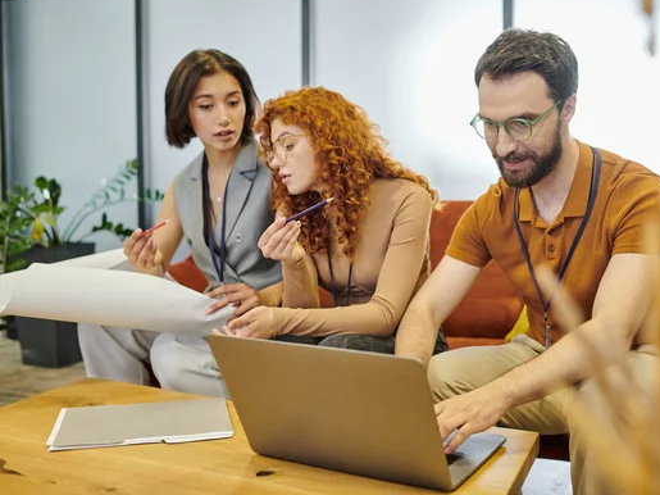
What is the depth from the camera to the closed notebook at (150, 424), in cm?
146.7
